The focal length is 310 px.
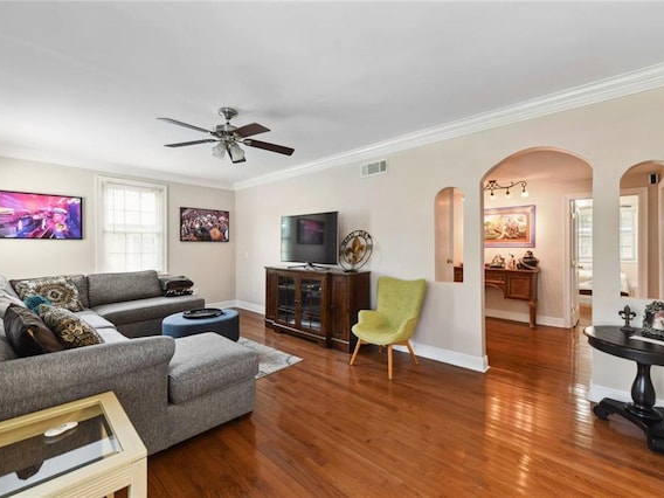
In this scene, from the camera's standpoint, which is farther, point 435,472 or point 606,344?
point 606,344

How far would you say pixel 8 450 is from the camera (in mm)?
1218

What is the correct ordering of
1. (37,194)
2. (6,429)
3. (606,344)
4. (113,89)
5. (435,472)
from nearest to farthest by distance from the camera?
(6,429) → (435,472) → (606,344) → (113,89) → (37,194)

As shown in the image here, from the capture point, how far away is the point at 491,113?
9.72 feet

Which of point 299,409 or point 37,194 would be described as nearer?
point 299,409

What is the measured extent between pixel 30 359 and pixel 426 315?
3286 mm

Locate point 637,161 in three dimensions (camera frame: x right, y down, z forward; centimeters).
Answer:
(241, -69, 234)

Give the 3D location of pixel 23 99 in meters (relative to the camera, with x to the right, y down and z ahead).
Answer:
(-2.75, -1.33, 2.83)

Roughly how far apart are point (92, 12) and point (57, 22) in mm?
296

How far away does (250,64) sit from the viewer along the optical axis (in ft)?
7.31

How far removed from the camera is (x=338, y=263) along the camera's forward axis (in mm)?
4296

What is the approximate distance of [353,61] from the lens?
7.12 feet

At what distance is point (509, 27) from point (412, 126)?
5.08 feet

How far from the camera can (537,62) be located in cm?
216

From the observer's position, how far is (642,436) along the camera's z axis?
6.66ft

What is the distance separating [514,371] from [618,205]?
71.8 inches

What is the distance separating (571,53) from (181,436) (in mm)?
3634

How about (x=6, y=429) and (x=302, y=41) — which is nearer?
(x=6, y=429)

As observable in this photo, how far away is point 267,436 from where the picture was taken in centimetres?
213

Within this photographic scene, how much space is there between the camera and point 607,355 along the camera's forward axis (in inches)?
97.4

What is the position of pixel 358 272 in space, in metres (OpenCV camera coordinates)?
(0.34, 0.31, 3.93)

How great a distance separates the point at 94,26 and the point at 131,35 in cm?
19

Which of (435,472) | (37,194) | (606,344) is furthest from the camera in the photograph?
(37,194)
